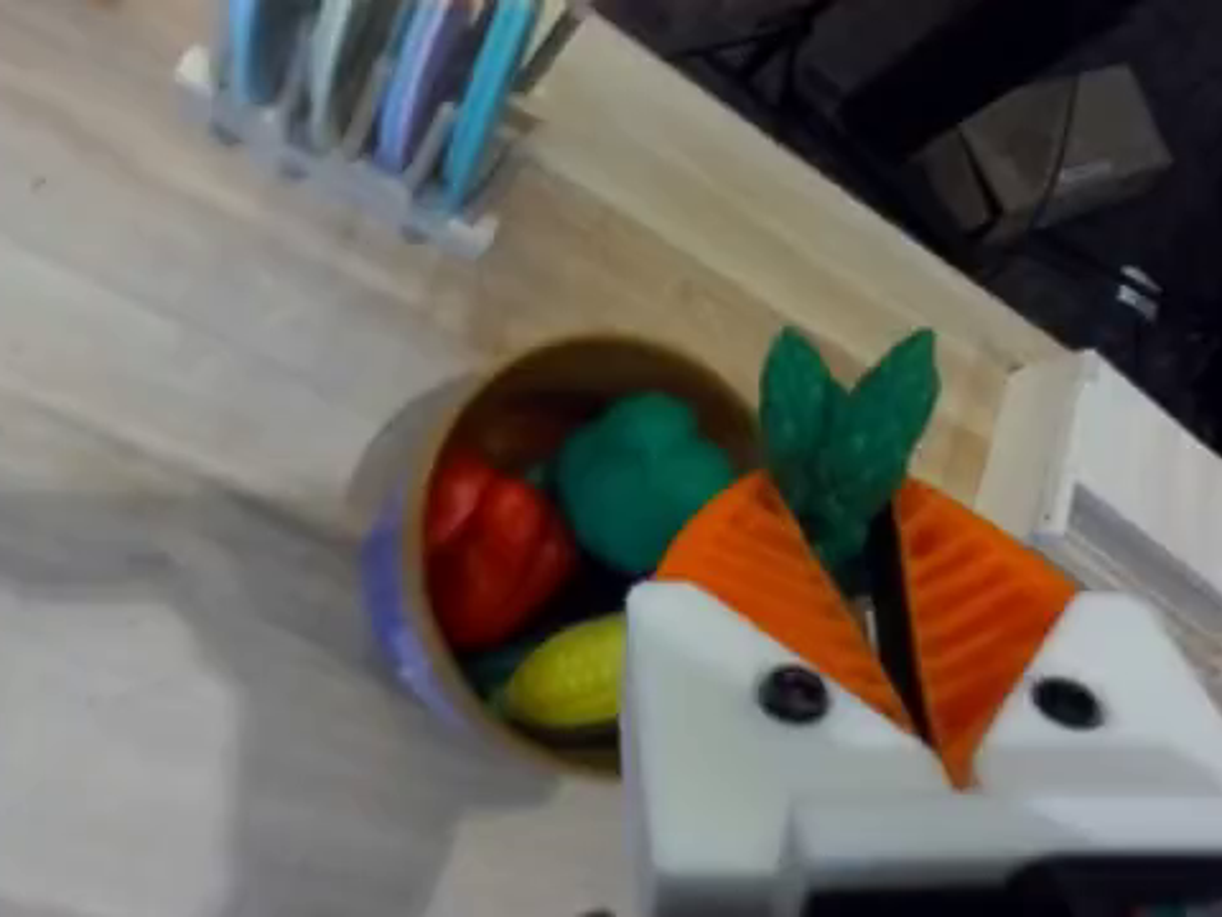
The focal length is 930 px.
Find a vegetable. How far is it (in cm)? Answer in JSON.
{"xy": [642, 469], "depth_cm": 29.3}
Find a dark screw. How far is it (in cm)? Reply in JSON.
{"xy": [787, 709], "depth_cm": 11.3}
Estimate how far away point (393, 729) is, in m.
0.340
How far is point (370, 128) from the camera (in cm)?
33.6
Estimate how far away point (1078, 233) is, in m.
2.050
